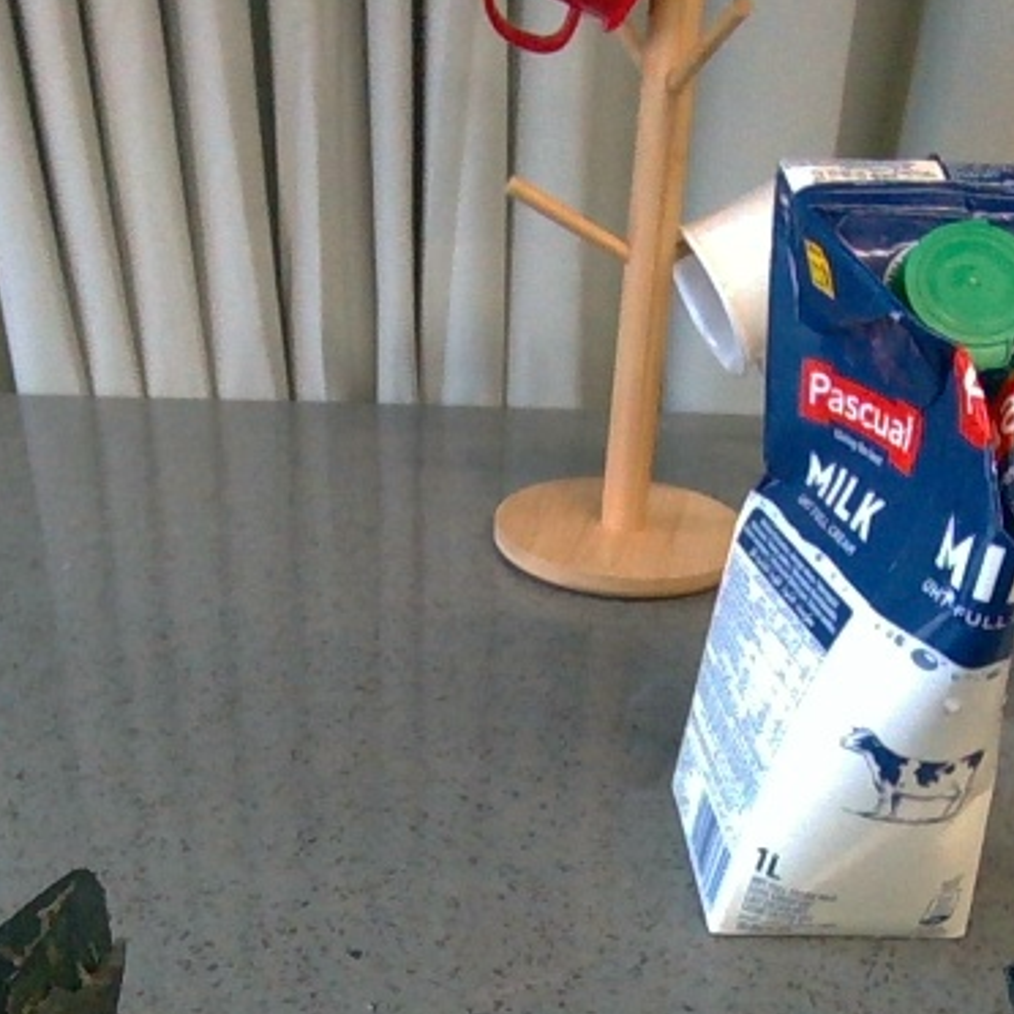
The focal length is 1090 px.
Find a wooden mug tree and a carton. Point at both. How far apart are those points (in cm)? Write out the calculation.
Wooden mug tree: pixel (617, 532), depth ≈ 52.7 cm
Carton: pixel (835, 775), depth ≈ 26.6 cm
Offset across the image ≈ 9.0 cm
Depth offset = 52.7 − 26.6 = 26.1 cm
Distance = √(offset across the image² + depth offset²) = √(9.0² + 26.1²) = 27.6 cm
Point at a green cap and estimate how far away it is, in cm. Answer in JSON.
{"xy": [969, 279], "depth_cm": 23.2}
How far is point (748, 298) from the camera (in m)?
0.45
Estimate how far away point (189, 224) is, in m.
0.69
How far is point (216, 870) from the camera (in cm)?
32.4
